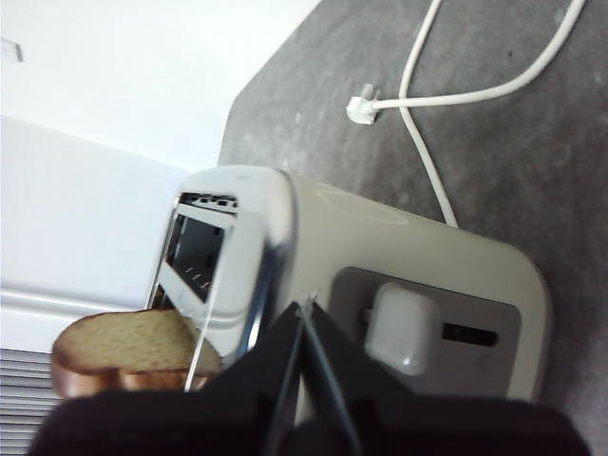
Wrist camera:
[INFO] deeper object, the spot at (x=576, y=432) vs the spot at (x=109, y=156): The spot at (x=109, y=156)
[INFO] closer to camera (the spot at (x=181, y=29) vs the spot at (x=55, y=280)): The spot at (x=181, y=29)
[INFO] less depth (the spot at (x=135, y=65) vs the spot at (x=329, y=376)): The spot at (x=329, y=376)
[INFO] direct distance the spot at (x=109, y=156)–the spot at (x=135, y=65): 50 cm
